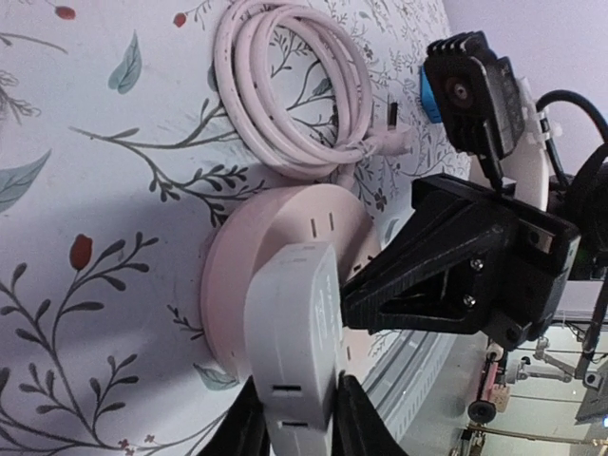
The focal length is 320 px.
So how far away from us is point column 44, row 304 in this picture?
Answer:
~8 centimeters
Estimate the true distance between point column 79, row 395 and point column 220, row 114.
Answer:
~12 centimeters
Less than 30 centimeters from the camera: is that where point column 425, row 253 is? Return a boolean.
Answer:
True
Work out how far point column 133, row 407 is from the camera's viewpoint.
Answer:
~10 centimeters
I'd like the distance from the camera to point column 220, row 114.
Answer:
~13 centimeters
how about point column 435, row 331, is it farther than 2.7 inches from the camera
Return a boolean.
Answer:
True
